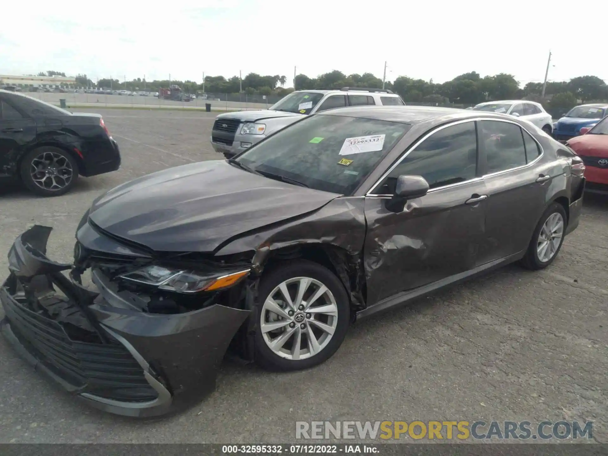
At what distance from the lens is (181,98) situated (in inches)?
2392

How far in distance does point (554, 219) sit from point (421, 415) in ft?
10.2

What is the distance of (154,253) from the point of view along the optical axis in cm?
262

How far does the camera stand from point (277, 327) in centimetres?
290

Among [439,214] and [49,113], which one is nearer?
[439,214]

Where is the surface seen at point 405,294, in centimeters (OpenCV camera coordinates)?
(75, 49, 354)

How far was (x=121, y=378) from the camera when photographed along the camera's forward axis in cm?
247

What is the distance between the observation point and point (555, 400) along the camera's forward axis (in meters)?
2.94

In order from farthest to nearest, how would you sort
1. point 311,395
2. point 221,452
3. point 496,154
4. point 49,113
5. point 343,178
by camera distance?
point 49,113
point 496,154
point 343,178
point 311,395
point 221,452

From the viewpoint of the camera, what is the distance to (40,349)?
273 cm

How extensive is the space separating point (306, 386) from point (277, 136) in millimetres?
2340

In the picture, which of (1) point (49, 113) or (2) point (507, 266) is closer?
(2) point (507, 266)

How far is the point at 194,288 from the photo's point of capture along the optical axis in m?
2.53

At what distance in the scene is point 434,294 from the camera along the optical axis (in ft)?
12.6

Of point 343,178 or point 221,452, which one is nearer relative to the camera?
point 221,452

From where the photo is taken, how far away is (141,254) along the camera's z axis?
2662 millimetres

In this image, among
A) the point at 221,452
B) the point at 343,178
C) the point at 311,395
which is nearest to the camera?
the point at 221,452

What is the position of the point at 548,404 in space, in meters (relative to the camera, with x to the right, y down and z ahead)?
(1.48, 1.07, 2.89)

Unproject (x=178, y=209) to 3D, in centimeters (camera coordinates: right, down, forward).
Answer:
(-77, -11, 295)

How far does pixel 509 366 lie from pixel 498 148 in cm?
196

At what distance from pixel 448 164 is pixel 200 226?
6.86ft

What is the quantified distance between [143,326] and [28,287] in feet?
3.50

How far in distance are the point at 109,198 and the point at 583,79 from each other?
194 feet
